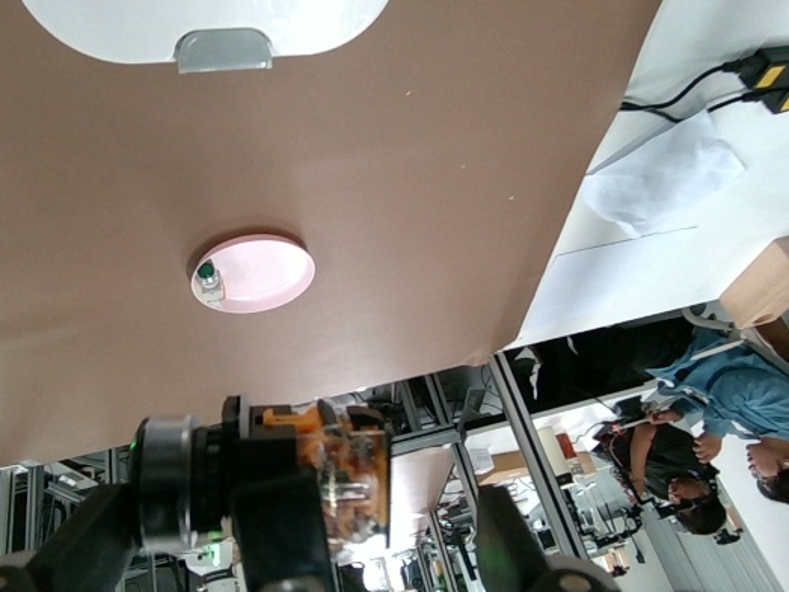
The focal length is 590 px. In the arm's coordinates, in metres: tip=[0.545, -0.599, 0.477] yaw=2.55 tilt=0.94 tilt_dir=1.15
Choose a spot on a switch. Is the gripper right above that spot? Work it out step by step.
Switch: at (346, 477)
Spot straight below the gripper: (304, 517)
Offset right in the image ≈ 0.014 m
Offset up in the image ≈ 0.003 m
Image right, in the arm's axes = (cos(yaw), sin(yaw)) = (cos(2.55), sin(2.55)) = (-0.830, 0.558)
Image up, in the arm's axes = (-sin(yaw), cos(yaw)) = (-0.558, -0.830)
Move = offset right × image right + offset up × image up = 0.014 × (-0.830, 0.558) + 0.003 × (-0.558, -0.830) = (-0.013, 0.005) m
New position = tip + move = (0.545, -0.599) + (-0.013, 0.005) = (0.532, -0.594) m
Distance to move = √((-0.013)² + 0.005²) = 0.014 m
Lined up (within 0.02 m)? 0.014 < 0.02, so yes
